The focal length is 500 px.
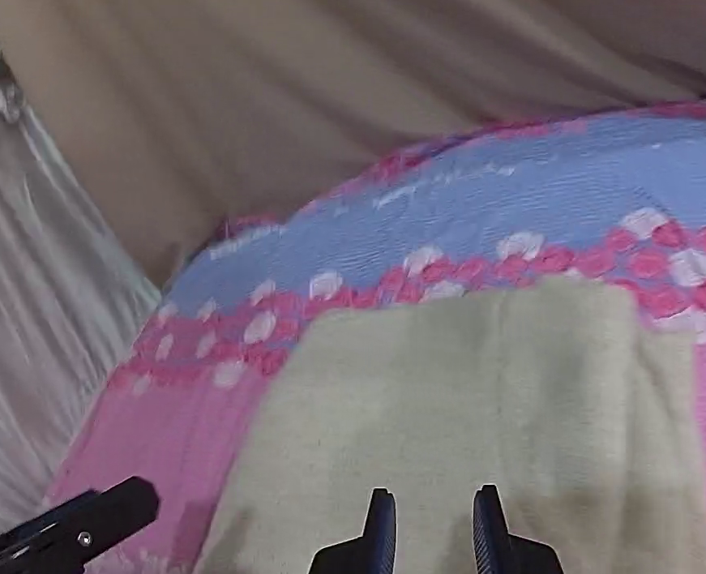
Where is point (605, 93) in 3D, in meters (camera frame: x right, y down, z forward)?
(0.283, -0.241, 0.507)

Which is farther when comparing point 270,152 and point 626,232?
point 270,152

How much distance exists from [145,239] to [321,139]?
0.296 meters

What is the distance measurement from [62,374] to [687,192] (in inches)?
29.45

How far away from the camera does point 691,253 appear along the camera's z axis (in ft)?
0.958

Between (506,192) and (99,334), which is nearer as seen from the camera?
(506,192)

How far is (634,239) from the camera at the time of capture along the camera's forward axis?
0.329 metres

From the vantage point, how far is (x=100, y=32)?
0.567 metres

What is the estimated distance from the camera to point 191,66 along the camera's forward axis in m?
0.619

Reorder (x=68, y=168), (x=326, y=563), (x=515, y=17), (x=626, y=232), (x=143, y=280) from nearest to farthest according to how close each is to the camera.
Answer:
(x=326, y=563) → (x=626, y=232) → (x=515, y=17) → (x=68, y=168) → (x=143, y=280)

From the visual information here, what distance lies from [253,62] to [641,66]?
474mm

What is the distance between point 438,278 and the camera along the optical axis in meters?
0.404

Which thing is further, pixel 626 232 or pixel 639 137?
pixel 639 137

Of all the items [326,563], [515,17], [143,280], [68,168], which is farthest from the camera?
[143,280]

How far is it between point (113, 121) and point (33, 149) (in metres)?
0.122

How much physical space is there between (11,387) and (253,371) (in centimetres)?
35.6

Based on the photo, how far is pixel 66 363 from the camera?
620 mm

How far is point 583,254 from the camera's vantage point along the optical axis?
34.3cm

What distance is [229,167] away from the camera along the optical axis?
0.740 m

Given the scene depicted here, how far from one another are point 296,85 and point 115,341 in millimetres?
437

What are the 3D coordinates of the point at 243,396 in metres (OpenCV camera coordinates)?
(-0.097, 0.092, 0.422)

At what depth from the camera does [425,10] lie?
20.47 inches

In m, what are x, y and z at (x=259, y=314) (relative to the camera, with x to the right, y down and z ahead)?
(-0.095, 0.026, 0.503)
